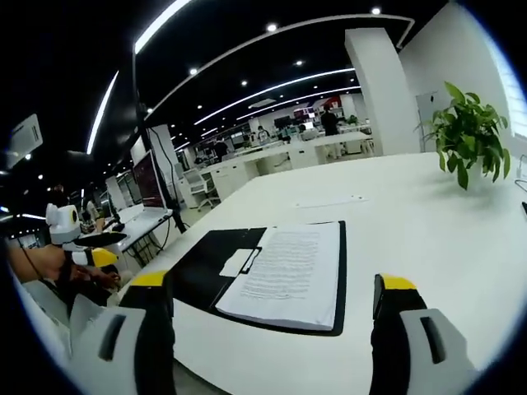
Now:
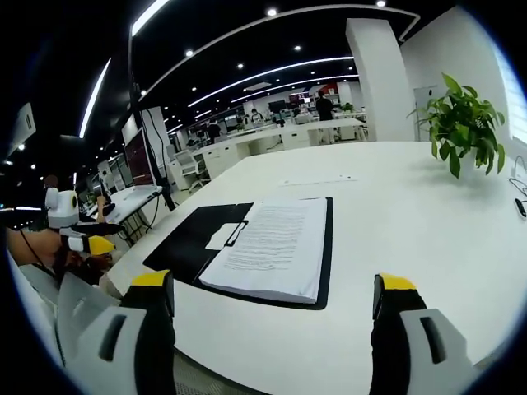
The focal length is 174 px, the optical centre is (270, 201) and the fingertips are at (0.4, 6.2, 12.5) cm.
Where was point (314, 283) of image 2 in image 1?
[330, 311]
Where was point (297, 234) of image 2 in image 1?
[312, 262]
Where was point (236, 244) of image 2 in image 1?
[251, 272]
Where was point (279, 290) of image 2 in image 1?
[297, 319]
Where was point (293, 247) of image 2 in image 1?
[309, 275]
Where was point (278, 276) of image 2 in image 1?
[295, 305]
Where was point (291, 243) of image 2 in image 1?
[307, 270]
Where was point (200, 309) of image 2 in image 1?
[217, 334]
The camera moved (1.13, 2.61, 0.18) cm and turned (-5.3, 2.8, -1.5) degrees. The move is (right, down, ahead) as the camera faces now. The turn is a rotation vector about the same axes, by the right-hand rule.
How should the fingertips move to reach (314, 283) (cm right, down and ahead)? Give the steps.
Match in image 1: (330, 311)
Lens distortion: too large to triangulate
Depth: about 23.3 cm
Right of the camera: about 6.5 cm
Down from the camera: about 12.1 cm
From the fingertips = (right, down, depth) - fingertips = (6.5, 12.1, 23.3) - (0.4, 6.2, 12.5) = (6.1, 5.9, 10.8) cm
Is that point where the fingertips would close? no
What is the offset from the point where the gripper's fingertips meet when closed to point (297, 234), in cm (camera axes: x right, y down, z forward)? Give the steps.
Match in image 1: (312, 262)
Lens distortion: too large to triangulate
Depth: about 34.6 cm
Right of the camera: about 5.5 cm
Down from the camera: about 6.7 cm
From the fingertips = (right, down, depth) - fingertips = (5.5, 6.7, 34.6) - (0.4, 6.2, 12.5) = (5.1, 0.5, 22.1) cm
Is that point where the fingertips would close? no
